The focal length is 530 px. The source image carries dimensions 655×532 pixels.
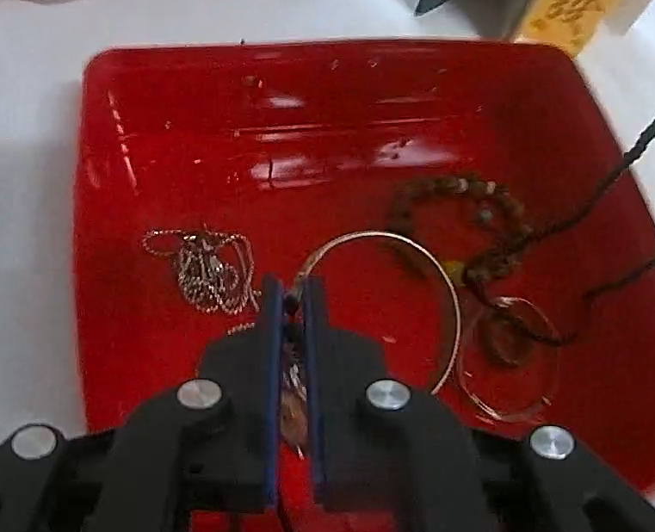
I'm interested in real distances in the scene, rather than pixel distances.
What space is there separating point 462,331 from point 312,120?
13.2cm

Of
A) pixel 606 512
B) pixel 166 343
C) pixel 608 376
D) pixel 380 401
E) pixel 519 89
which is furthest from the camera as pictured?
pixel 519 89

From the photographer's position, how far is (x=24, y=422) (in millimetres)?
194

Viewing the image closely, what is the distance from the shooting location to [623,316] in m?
0.244

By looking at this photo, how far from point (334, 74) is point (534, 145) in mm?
131

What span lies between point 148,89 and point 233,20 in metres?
0.106

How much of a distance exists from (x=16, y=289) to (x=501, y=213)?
0.815 feet

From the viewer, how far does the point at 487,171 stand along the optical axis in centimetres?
29.3

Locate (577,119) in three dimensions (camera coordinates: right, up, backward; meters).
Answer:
(0.135, 0.073, -0.254)

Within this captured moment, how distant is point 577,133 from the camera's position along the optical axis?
10.08 inches

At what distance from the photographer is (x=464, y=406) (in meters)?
0.239

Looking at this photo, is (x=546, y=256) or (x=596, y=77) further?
(x=596, y=77)

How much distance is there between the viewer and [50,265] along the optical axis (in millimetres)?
220

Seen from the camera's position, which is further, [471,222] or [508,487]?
[471,222]

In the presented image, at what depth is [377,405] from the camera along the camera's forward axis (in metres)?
0.083

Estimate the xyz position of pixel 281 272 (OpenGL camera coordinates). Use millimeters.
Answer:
(-21, -3, -246)

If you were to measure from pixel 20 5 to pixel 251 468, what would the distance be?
32.5 centimetres

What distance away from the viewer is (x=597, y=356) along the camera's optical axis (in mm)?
259

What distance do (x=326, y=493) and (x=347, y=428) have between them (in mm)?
12

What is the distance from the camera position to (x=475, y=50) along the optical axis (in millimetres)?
243

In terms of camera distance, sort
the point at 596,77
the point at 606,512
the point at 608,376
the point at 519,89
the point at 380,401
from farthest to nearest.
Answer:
1. the point at 596,77
2. the point at 519,89
3. the point at 608,376
4. the point at 380,401
5. the point at 606,512

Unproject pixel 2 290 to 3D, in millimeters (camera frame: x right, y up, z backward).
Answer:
(-147, -17, -210)
